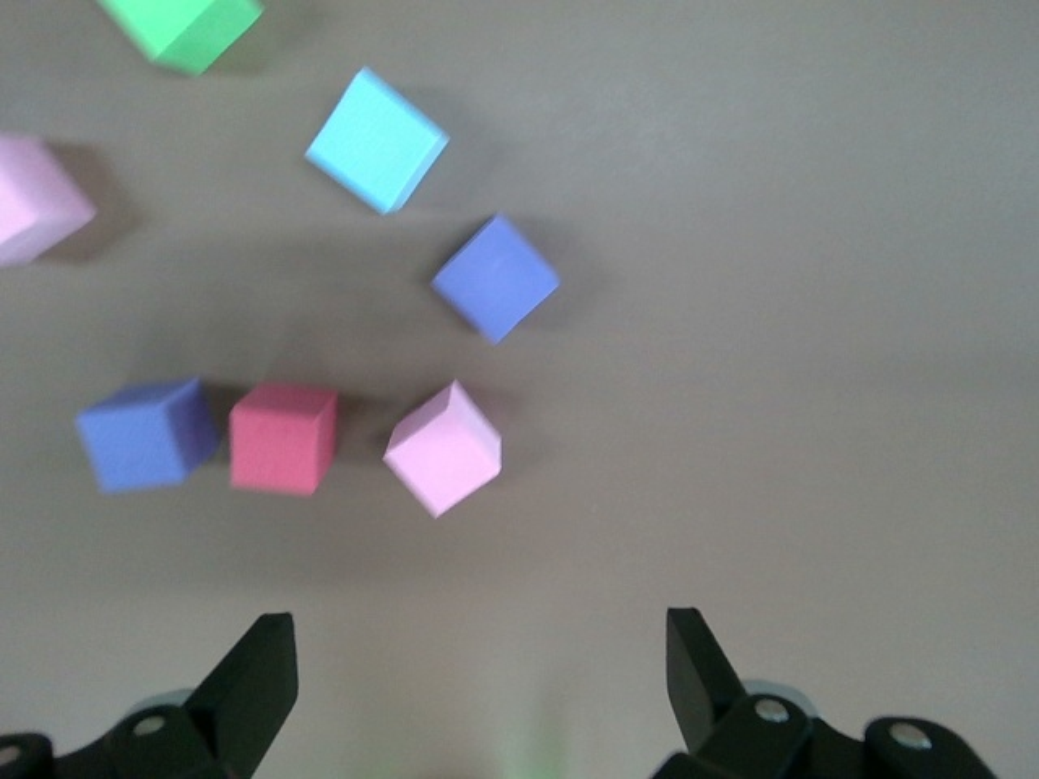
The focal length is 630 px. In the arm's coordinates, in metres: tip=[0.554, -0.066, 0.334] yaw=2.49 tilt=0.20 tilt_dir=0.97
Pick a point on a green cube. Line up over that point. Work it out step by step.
Green cube: at (182, 33)
Going straight down, the gripper lands at: (499, 335)
Offset right in the picture ≈ -0.179 m
Offset up in the picture ≈ 0.198 m
Picture right, in the arm's axes = (cos(yaw), sin(yaw)) = (cos(2.49), sin(2.49)) = (-0.795, 0.606)
Picture up, in the arm's axes = (-sin(yaw), cos(yaw)) = (-0.606, -0.795)
Move = offset right × picture right + offset up × picture up = -0.179 × (-0.795, 0.606) + 0.198 × (-0.606, -0.795) = (0.022, -0.266) m
Target = tip + move = (0.554, -0.066) + (0.022, -0.266) = (0.576, -0.332) m
Distance to move = √(0.022² + (-0.266)²) = 0.267 m
Lined up already (within 0.02 m)? 0.267 ≥ 0.02, so no
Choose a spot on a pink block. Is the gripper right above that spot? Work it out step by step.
Pink block: at (445, 447)
Going straight down, the gripper lands at: (499, 335)
Offset right in the picture ≈ -0.040 m
Offset up in the picture ≈ -0.068 m
Picture right, in the arm's axes = (cos(yaw), sin(yaw)) = (cos(2.49), sin(2.49)) = (-0.795, 0.606)
Picture up, in the arm's axes = (-sin(yaw), cos(yaw)) = (-0.606, -0.795)
Move = offset right × picture right + offset up × picture up = -0.040 × (-0.795, 0.606) + (-0.068) × (-0.606, -0.795) = (0.073, 0.030) m
Target = tip + move = (0.554, -0.066) + (0.073, 0.030) = (0.627, -0.036) m
Distance to move = √(0.073² + 0.030²) = 0.079 m
Lined up (within 0.02 m)? 0.079 ≥ 0.02, so no
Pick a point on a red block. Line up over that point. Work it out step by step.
Red block: at (283, 422)
Going straight down, the gripper lands at: (499, 335)
Offset right in the picture ≈ -0.153 m
Offset up in the picture ≈ -0.047 m
Picture right, in the arm's axes = (cos(yaw), sin(yaw)) = (cos(2.49), sin(2.49)) = (-0.795, 0.606)
Picture up, in the arm's axes = (-sin(yaw), cos(yaw)) = (-0.606, -0.795)
Move = offset right × picture right + offset up × picture up = -0.153 × (-0.795, 0.606) + (-0.047) × (-0.606, -0.795) = (0.150, -0.055) m
Target = tip + move = (0.554, -0.066) + (0.150, -0.055) = (0.704, -0.121) m
Distance to move = √(0.150² + (-0.055)²) = 0.160 m
Lined up already (within 0.02 m)? 0.160 ≥ 0.02, so no
